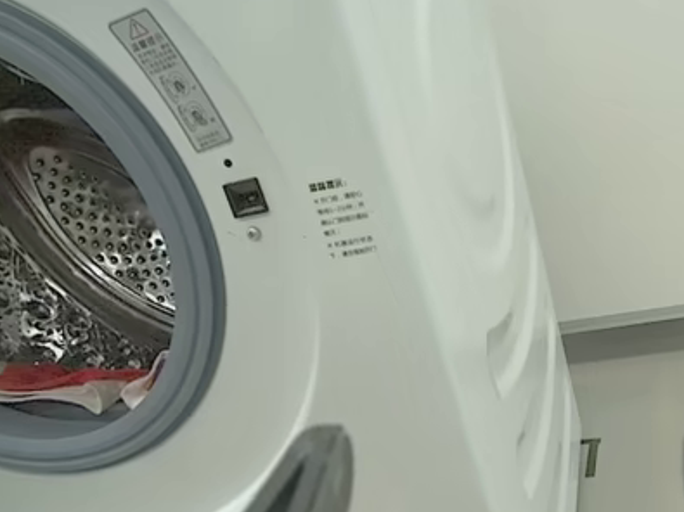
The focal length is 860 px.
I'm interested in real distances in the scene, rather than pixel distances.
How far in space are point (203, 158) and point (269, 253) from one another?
63 mm

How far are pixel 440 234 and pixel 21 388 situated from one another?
352 mm

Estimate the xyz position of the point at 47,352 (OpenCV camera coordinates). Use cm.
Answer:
(-23.9, 8.1, 74.4)

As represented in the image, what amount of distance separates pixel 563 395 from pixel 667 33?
43.7 cm

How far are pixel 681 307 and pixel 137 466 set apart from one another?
745mm

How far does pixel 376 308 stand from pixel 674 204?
26.27 inches

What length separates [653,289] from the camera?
1.075m

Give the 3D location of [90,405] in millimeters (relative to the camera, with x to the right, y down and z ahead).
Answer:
(-189, 114, 673)

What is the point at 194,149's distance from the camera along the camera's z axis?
1.704 ft

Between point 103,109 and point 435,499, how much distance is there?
0.298m

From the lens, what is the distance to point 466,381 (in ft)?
1.734

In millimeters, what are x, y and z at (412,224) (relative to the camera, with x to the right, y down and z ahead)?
(40, -18, 495)

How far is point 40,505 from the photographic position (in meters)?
0.650

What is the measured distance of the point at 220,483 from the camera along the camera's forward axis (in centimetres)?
59.8

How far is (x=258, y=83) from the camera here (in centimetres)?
48.3

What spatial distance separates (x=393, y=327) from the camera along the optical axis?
51.1 centimetres

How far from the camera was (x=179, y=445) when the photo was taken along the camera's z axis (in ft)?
1.963

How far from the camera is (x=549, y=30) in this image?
1.038 m
